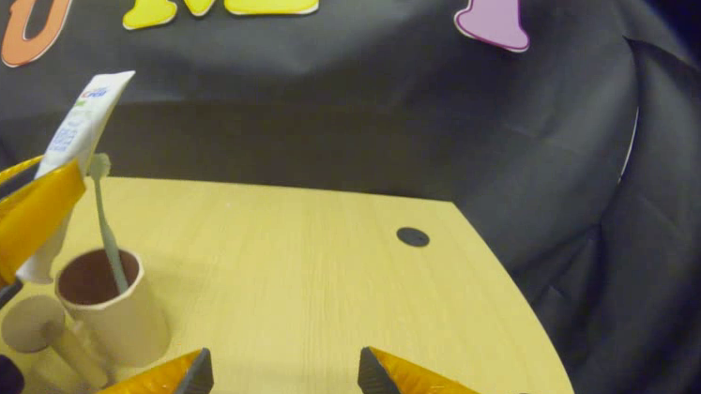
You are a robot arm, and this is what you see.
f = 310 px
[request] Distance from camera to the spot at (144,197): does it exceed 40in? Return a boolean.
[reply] False
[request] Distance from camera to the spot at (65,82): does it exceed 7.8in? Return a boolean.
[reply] True
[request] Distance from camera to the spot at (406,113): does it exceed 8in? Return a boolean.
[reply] True
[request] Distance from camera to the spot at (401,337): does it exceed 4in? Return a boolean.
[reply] True
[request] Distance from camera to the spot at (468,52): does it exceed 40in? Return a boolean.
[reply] False
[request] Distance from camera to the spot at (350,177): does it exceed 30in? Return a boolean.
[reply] False
